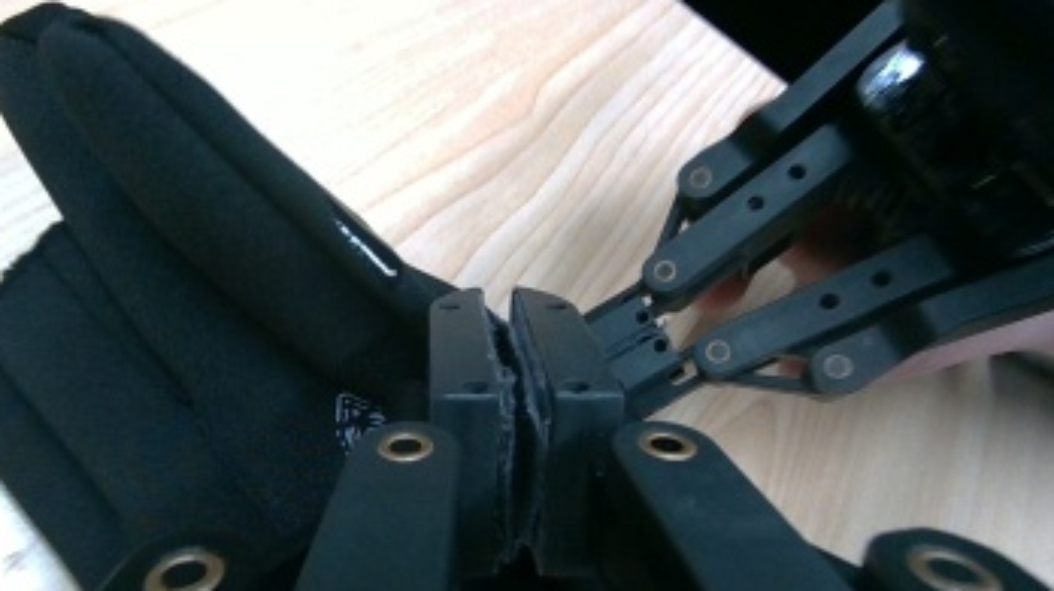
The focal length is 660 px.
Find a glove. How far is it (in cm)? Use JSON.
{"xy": [204, 316], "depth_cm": 14.8}
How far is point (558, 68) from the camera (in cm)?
26.7
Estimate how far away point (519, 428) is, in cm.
9.5
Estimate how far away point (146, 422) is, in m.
0.13
